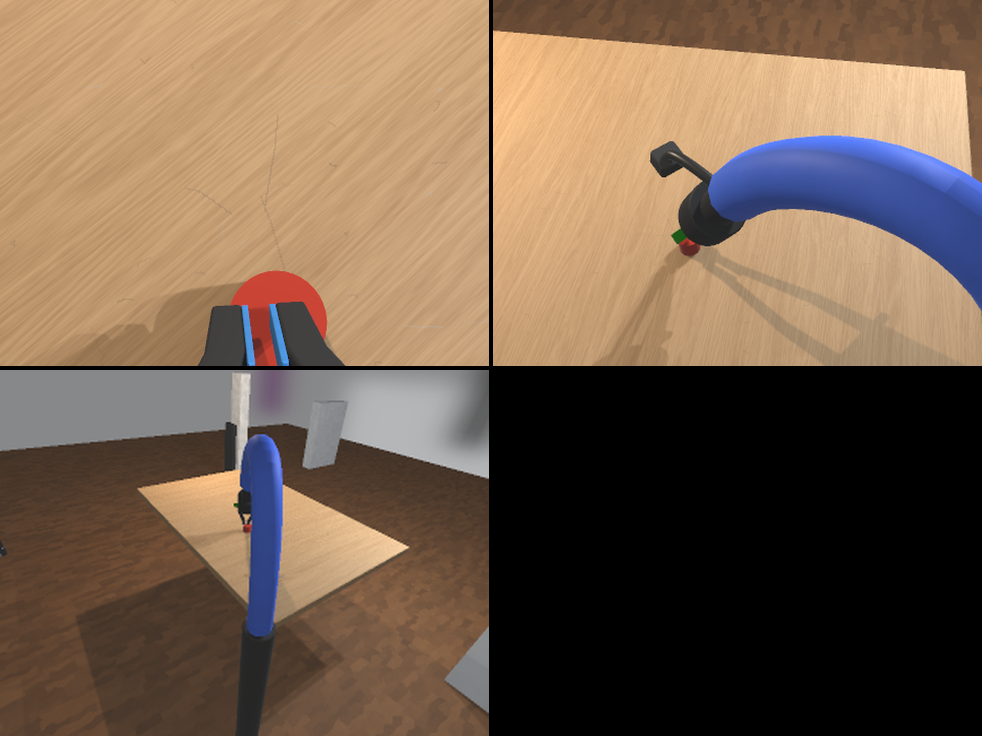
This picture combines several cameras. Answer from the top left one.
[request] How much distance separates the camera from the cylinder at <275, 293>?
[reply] 176 millimetres
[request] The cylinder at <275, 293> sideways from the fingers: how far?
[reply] 7 millimetres to the right
